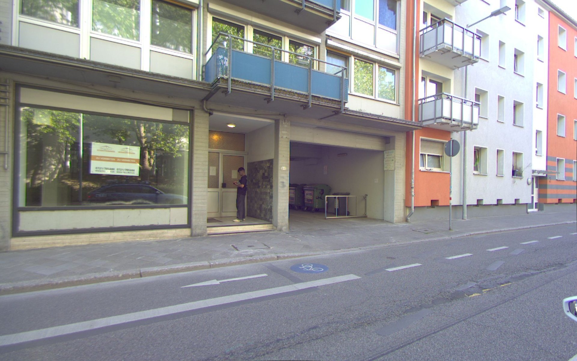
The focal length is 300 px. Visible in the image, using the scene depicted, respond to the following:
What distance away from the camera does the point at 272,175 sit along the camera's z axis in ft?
30.8

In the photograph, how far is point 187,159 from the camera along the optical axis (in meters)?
7.88

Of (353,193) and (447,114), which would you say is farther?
(353,193)

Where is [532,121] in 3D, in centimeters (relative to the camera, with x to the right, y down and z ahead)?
(1451, -353, 1780)

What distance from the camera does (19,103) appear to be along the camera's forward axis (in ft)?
20.4

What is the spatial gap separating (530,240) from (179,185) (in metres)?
10.4

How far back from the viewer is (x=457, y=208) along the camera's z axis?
1412 cm

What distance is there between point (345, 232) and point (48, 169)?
10.6 m

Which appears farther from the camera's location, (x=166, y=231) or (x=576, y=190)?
(x=576, y=190)

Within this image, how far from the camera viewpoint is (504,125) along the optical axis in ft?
52.5

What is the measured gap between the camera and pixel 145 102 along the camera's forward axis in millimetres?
7439

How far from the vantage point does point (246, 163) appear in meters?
11.4

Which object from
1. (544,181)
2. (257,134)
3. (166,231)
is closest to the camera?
(166,231)

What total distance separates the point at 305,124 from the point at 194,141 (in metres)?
4.05

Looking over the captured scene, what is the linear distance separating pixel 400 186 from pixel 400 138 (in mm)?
1861

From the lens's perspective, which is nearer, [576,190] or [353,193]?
[353,193]

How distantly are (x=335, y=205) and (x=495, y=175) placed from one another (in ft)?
29.1

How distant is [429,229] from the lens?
33.8ft

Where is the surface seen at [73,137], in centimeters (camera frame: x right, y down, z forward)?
(-1024, -203, 1395)

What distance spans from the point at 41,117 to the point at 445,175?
46.8ft

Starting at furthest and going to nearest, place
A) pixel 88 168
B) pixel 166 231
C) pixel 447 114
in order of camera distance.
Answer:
pixel 447 114
pixel 166 231
pixel 88 168

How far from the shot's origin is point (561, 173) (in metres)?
19.9

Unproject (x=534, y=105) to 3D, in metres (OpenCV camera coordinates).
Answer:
(14.75, -4.48, 17.92)
